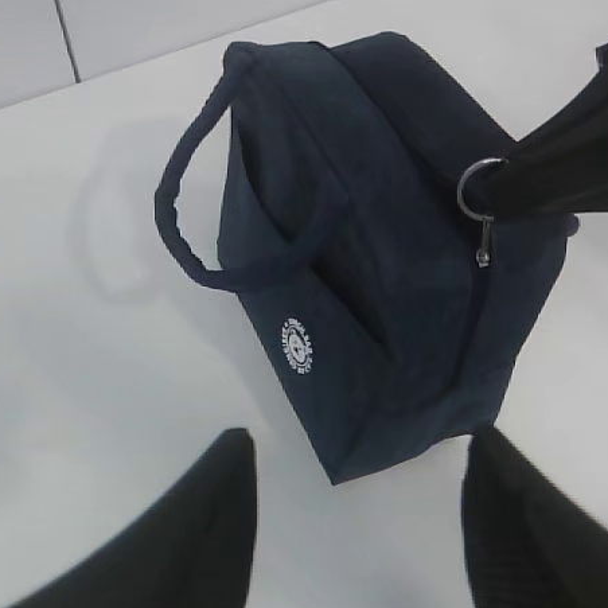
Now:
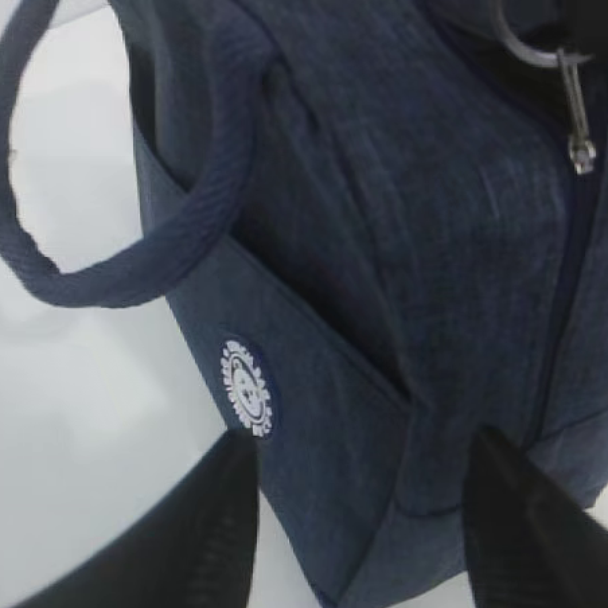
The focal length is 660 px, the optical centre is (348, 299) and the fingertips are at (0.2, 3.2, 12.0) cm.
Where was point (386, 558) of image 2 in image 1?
[370, 440]
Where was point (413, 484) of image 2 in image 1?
[389, 400]
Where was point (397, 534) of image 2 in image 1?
[377, 426]
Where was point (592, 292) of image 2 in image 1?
[486, 318]
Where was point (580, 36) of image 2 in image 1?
[494, 210]
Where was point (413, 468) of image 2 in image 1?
[389, 392]
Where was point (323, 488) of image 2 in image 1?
[337, 403]
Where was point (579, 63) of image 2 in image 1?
[490, 220]
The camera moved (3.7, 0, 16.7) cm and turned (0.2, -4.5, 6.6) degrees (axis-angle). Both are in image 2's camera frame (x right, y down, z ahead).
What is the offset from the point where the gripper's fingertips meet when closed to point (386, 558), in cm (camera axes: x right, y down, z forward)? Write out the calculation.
In image 1: (370, 440)
Lens distortion: small
Without the rotation = (370, 440) rotated by (-0.2, 4.5, -6.6) degrees = (438, 437)
Disparity in y = 437 - 558 = -121 px
Pixels from centre = 437 - 299 = 138 px
Depth = (focal length * move down - pixels from centre * move ahead) / disparity = (660 * 0 - 138 * 16.7) / (-121) = (0 - 2304.6) / (-121) = -2304.6 / (-121) = 19.0 cm
Right of the camera = (x - centre x) * depth / focal length = (386 - 348) * 19.0 / 660 = 1.1 cm
Down from the camera = (y - centre y) * depth / focal length = (558 - 299) * 19.0 / 660 = 7.5 cm
From the fingertips = (right, down, depth) - fingertips = (1.1, 7.5, 19.0) - (0.2, 3.2, 12.0) = (0.9, 4.3, 7.0) cm
Would closing now pinch that exact spot? no
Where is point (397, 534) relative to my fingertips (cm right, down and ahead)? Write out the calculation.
In image 1: (377, 426)
Lens distortion: small
Without the rotation = (377, 426) rotated by (-0.2, 4.5, -6.6) degrees = (444, 422)
Disparity in y = 422 - 534 = -112 px
Pixels from centre = 422 - 299 = 123 px
Depth = (focal length * move down - pixels from centre * move ahead) / disparity = (660 * 0 - 123 * 16.7) / (-112) = (0 - 2054.1) / (-112) = -2054.1 / (-112) = 18.3 cm
Right of the camera = (x - centre x) * depth / focal length = (397 - 348) * 18.3 / 660 = 1.4 cm
Down from the camera = (y - centre y) * depth / focal length = (534 - 299) * 18.3 / 660 = 6.5 cm
From the fingertips = (right, down, depth) - fingertips = (1.4, 6.5, 18.3) - (0.2, 3.2, 12.0) = (1.2, 3.3, 6.3) cm
Would closing now pinch that exact spot? no
